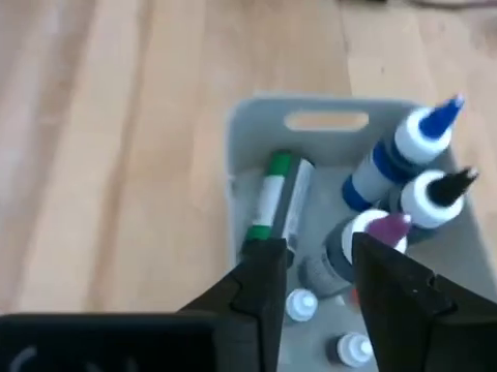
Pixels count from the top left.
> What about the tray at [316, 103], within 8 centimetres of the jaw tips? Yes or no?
No.
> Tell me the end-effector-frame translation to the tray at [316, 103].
Right 0.6 centimetres / up 3.2 centimetres / forward 11.0 centimetres.
